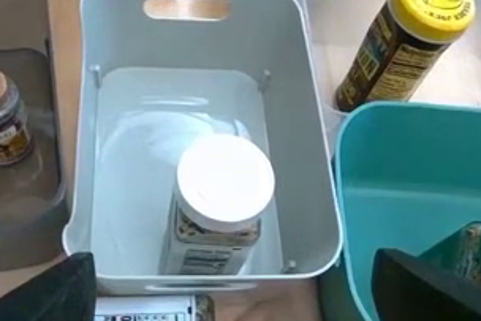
gripper aperture needed for the white-lid jar located at (225, 169)? Answer in centimeters. No need to be exact. Answer: Close to 4 centimetres.
From where this photo was taken, how far away is the white bin located at (187, 79)? Answer in centimeters. No need to be exact. Answer: 39 centimetres.
